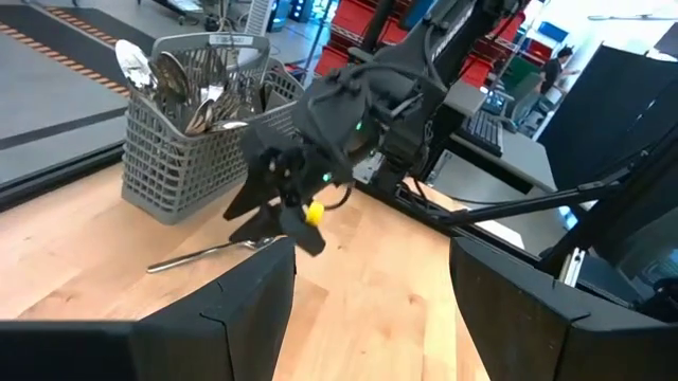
Q1. Taking depth into account, what's the distance between pixel <339, 216> and pixel <598, 182>?
A1. 17.8 inches

Q2. From the camera, how far is pixel <545, 184>?
A2. 40.7 inches

Q3. how far away is pixel <550, 352> from the camera in this shot
A3. 2.5 inches

Q4. how far is pixel <578, 114> from pixel <458, 287> in real life
A4. 176.3 inches

Q5. Find the distance between pixel <578, 114> and the camera.
A5. 145.0 inches

Q6. checking depth order, pixel <598, 182> or pixel <191, 134> nearer the camera?
A6. pixel <191, 134>

